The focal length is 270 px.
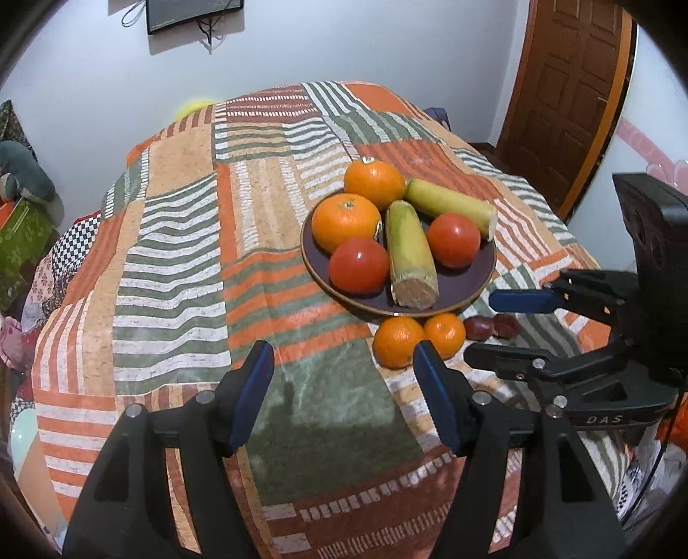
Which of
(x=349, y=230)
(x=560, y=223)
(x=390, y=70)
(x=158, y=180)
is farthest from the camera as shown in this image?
(x=390, y=70)

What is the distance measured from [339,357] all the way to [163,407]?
0.492 feet

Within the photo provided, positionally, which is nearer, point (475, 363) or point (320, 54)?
point (475, 363)

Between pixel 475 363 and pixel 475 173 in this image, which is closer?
pixel 475 363

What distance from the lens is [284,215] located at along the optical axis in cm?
29.7

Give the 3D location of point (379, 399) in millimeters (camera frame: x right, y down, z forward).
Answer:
(24, 84, 168)

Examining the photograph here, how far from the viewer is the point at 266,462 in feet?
0.45

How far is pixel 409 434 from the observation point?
0.15 meters

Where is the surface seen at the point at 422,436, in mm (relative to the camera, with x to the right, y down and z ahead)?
(52, 106, 148)

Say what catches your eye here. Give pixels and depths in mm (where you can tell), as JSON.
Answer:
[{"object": "wooden door", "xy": [572, 108]}, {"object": "dark purple plate", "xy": [467, 280], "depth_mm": 220}, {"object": "striped cloth", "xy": [185, 258], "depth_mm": 252}]

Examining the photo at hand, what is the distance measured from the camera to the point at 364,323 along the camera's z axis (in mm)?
208

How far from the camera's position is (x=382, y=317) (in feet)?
0.69

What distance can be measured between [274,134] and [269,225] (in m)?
0.21

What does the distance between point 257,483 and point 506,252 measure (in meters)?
0.30

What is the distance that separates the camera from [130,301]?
191 millimetres

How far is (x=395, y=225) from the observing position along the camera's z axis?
227mm

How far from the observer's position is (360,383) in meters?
0.18

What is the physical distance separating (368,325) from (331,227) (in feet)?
0.28
